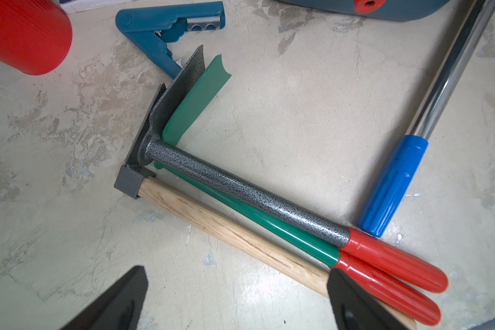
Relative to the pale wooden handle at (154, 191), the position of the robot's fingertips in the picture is lower.
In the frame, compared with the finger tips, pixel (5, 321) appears lower.
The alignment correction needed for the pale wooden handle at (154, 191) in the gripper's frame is 10 cm left and 4 cm down.
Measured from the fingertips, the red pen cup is 35 cm away.
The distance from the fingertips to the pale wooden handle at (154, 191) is 16 cm.
